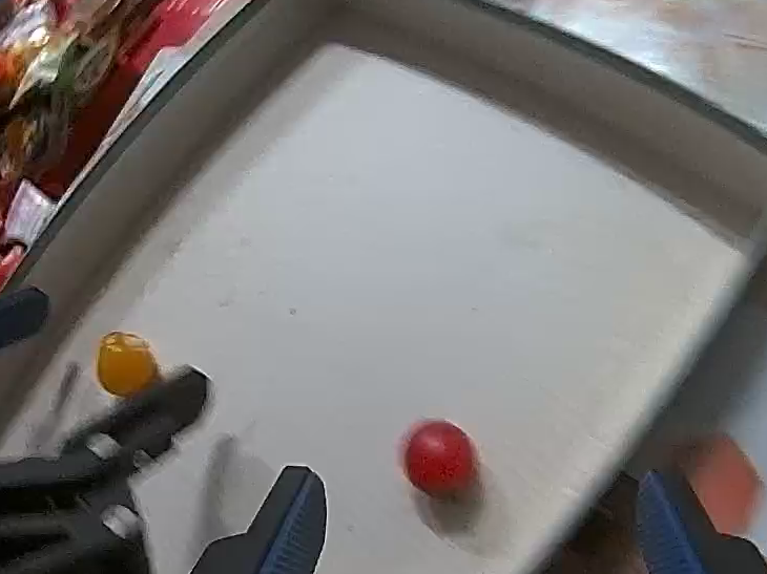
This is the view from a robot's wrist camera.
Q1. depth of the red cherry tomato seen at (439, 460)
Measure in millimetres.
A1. 164 millimetres

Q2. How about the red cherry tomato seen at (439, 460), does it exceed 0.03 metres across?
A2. no

